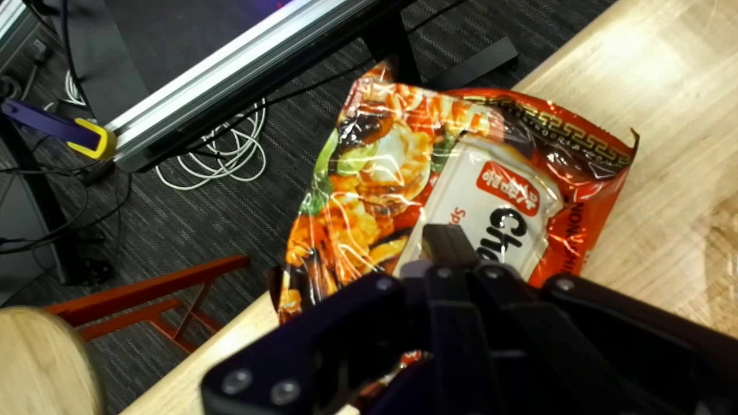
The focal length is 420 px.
* **3D distance between pixel x=116, y=251 and pixel x=37, y=123:** 1.23 m.
* **pixel x=664, y=163 depth estimate:** 0.20 m.
* **lens-to-pixel x=88, y=52 distance:** 0.44 m.
* **range to pixel x=37, y=123:** 0.35 m.
* **3D dist pixel x=664, y=163 to pixel x=88, y=52:** 0.51 m.
